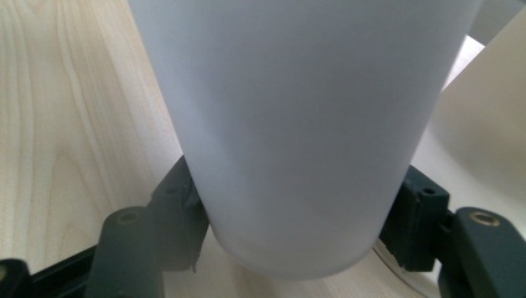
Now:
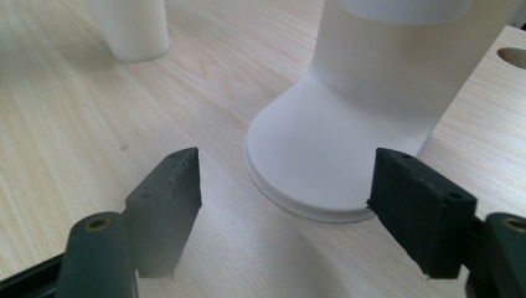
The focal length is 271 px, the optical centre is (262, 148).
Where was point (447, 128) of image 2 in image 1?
out of view
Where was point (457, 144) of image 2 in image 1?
out of view
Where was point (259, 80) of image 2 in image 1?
hidden
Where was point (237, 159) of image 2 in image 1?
hidden
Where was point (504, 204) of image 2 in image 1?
out of view
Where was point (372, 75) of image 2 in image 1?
[502, 149]
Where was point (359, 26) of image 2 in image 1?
[511, 95]
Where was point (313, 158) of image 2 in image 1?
hidden
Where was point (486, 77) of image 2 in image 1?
out of view
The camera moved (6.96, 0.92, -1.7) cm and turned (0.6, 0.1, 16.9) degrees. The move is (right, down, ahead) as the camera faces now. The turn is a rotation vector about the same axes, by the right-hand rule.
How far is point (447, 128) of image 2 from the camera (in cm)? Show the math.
Same point in image 1: out of view, so can't triangulate
Depth by eye ≈ 20.4 cm
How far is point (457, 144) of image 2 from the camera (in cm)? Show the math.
Same point in image 1: out of view, so can't triangulate
Depth by eye ≈ 19.2 cm
